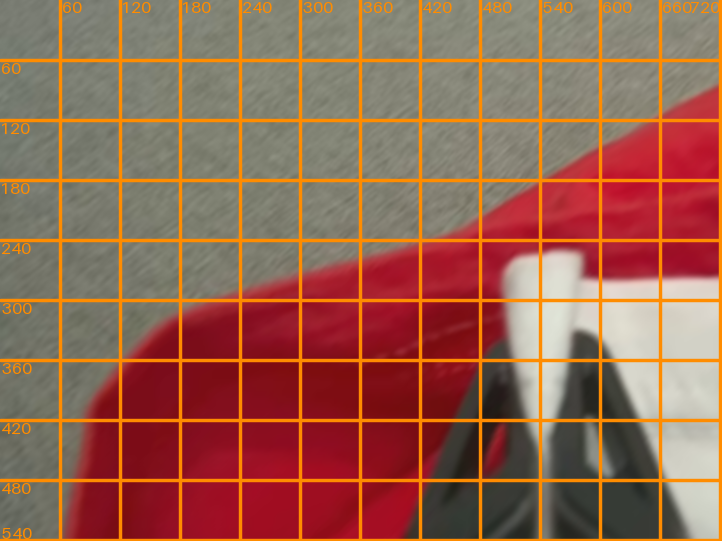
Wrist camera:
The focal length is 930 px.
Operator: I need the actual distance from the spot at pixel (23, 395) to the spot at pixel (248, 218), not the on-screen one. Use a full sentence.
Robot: The 3D distance between the spot at pixel (23, 395) and the spot at pixel (248, 218) comes to 6.1 centimetres.
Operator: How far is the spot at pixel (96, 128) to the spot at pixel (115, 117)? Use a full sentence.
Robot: Going straight from the spot at pixel (96, 128) to the spot at pixel (115, 117) covers 0.6 centimetres.
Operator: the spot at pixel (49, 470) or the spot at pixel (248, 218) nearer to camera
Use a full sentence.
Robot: Of the spot at pixel (49, 470) and the spot at pixel (248, 218), nearest the camera position is the spot at pixel (49, 470).
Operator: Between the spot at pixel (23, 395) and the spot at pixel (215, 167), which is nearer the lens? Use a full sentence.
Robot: For the spot at pixel (215, 167) versus the spot at pixel (23, 395), closer to the camera is the spot at pixel (23, 395).
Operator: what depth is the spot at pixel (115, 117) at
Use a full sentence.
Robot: The camera sees the spot at pixel (115, 117) at a depth of 25.5 centimetres.
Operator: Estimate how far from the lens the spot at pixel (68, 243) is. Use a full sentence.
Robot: The spot at pixel (68, 243) lies at roughly 22.6 centimetres from the camera.
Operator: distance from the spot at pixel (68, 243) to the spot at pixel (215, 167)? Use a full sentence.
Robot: Taking depth into account, the spot at pixel (68, 243) and the spot at pixel (215, 167) are 3.8 centimetres apart.
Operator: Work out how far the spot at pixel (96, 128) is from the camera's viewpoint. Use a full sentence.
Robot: The estimated depth of the spot at pixel (96, 128) from the camera is 25.4 centimetres.
